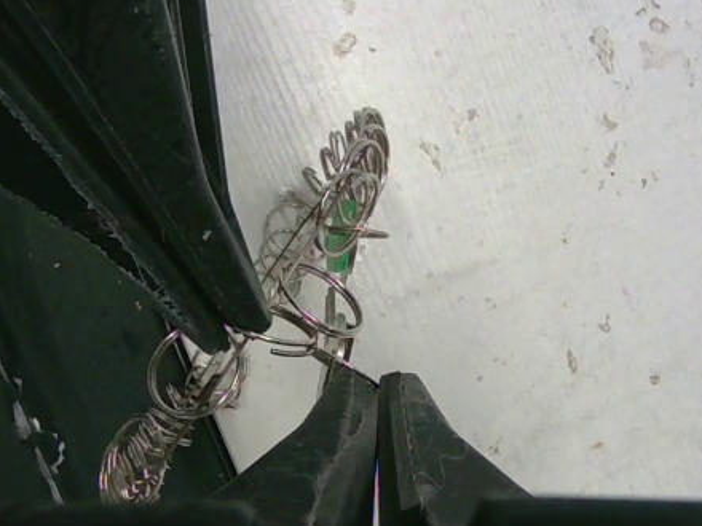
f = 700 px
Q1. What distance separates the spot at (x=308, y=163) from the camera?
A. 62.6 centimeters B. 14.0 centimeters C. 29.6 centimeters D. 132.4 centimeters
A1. C.

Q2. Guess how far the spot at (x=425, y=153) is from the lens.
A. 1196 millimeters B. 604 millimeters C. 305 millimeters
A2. C.

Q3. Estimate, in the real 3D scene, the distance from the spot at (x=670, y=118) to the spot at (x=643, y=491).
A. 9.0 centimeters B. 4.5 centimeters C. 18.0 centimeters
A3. C.

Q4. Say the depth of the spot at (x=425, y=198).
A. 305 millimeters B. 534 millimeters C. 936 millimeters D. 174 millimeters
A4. A.

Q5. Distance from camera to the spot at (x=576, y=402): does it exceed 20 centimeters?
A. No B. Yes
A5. B.

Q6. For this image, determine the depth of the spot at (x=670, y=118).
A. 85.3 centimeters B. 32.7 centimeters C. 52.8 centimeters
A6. B.

